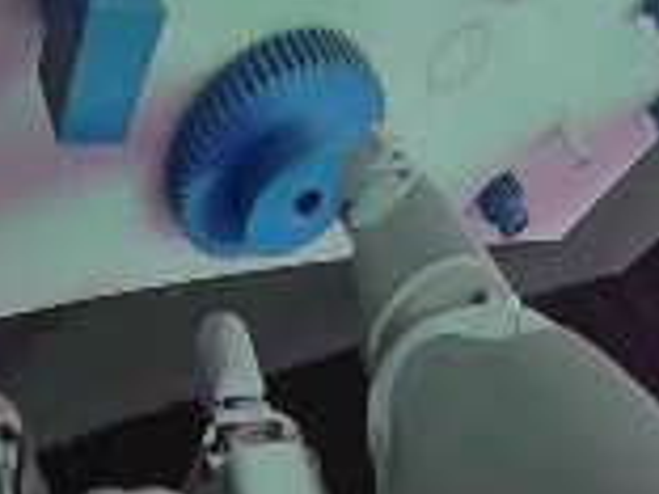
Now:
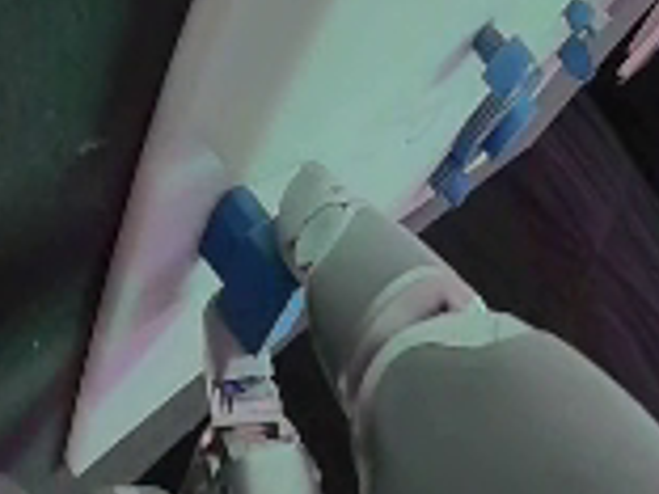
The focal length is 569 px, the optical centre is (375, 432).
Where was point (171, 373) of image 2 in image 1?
[99, 217]
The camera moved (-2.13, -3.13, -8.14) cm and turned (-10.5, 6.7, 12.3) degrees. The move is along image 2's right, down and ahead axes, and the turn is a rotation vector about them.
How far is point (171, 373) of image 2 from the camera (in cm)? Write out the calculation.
In image 1: (99, 217)
Lens distortion: too large to triangulate
Estimated depth ≈ 19.3 cm
